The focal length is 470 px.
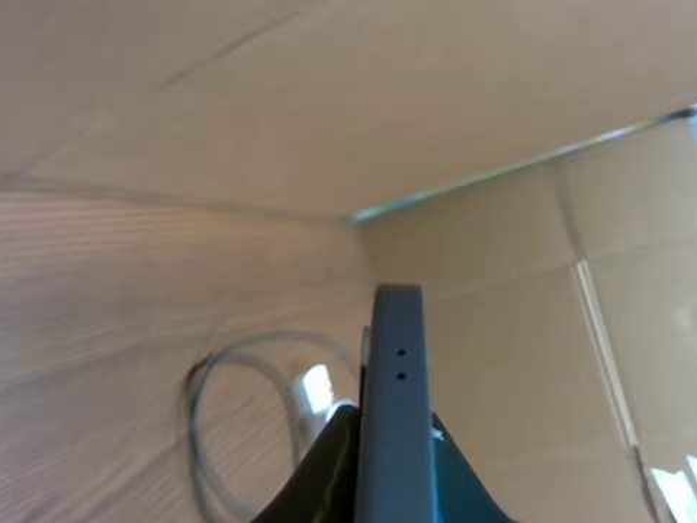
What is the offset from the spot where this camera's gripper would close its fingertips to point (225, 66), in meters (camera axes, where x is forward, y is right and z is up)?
(0.238, -0.092, 0.168)

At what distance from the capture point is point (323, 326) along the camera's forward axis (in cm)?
80.9

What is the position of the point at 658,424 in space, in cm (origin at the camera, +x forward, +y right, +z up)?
(82.7, 58.2, -30.8)

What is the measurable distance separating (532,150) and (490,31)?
1.633ft

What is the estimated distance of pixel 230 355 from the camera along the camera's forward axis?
0.59 meters

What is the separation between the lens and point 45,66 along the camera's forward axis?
288 millimetres

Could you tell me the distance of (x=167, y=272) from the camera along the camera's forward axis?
0.54 meters

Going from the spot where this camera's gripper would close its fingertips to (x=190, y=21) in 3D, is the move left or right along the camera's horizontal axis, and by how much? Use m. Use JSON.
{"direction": "left", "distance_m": 0.098}

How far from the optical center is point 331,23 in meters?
0.31

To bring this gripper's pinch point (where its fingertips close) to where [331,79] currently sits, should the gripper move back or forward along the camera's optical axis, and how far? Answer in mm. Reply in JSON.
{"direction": "forward", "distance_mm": 296}

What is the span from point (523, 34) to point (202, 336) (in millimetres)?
456

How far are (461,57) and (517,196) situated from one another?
57.2 centimetres

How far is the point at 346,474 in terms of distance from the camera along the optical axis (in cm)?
7.0

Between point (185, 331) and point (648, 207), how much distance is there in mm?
818

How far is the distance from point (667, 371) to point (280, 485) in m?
0.72

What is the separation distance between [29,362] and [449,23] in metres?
0.41

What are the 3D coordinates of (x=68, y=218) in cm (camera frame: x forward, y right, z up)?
(45.6, -25.5, 3.9)

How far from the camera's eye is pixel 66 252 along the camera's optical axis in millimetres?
444

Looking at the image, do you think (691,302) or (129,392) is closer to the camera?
(129,392)

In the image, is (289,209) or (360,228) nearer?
(289,209)

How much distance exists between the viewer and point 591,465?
0.87 m

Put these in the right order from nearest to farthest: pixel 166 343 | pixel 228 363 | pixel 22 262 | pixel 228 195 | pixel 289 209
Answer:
pixel 22 262 → pixel 166 343 → pixel 228 363 → pixel 228 195 → pixel 289 209

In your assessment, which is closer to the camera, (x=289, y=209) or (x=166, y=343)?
(x=166, y=343)

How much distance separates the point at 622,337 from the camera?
848mm

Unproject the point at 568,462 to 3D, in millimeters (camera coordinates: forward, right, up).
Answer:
(891, 436, -399)

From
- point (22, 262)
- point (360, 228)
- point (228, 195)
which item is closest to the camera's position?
point (22, 262)

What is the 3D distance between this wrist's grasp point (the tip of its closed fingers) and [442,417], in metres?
0.98
